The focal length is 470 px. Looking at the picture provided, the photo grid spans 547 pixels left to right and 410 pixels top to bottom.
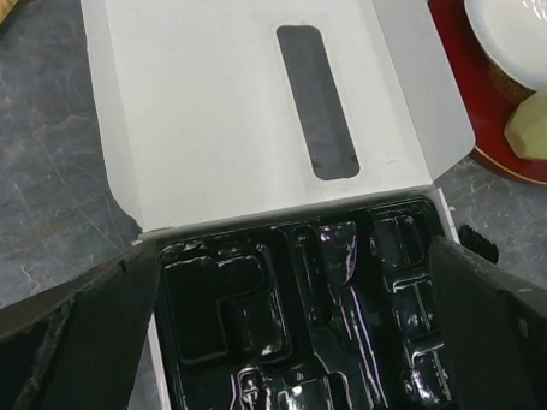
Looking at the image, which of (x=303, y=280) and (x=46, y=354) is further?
(x=303, y=280)

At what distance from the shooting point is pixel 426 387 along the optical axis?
38.7cm

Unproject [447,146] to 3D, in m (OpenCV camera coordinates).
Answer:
(0.155, -0.052, 0.409)

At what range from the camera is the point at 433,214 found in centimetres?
42.3

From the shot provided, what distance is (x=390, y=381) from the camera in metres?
0.38

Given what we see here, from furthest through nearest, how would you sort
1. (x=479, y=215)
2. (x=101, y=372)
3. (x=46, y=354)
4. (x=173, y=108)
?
(x=479, y=215) → (x=173, y=108) → (x=101, y=372) → (x=46, y=354)

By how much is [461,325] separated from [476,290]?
0.01 metres

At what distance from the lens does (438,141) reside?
1.366 ft

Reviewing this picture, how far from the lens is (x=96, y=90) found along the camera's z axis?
31.6 cm

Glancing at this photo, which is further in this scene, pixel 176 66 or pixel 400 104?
pixel 400 104

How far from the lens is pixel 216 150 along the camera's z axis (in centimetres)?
37.2

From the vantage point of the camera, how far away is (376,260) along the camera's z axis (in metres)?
0.41

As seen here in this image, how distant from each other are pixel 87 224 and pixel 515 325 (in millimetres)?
357

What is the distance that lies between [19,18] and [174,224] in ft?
0.79

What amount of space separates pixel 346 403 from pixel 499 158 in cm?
33.6

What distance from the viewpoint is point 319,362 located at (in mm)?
362

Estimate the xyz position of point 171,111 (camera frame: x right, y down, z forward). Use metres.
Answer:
(-0.079, -0.073, 0.369)

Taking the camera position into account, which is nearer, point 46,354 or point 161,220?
point 46,354

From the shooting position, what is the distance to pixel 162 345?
0.33m

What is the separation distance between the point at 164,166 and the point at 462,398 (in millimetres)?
280

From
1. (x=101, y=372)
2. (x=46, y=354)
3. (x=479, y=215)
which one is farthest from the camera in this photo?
(x=479, y=215)

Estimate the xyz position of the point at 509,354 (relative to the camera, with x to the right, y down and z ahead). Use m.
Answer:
(0.047, 0.030, 0.092)

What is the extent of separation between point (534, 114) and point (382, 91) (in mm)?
188
